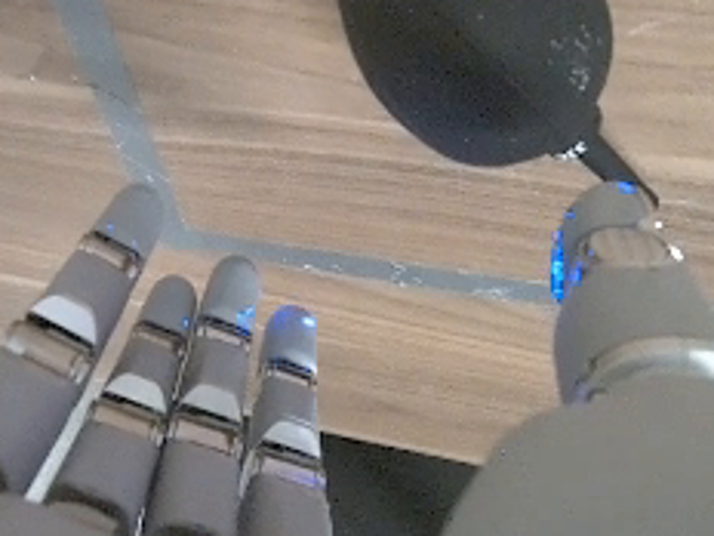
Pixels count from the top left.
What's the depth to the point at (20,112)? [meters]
0.279
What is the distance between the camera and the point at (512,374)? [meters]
0.394
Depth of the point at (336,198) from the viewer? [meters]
0.292
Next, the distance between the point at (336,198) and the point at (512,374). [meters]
0.161
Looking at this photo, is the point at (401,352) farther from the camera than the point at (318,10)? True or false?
true
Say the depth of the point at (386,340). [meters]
0.391
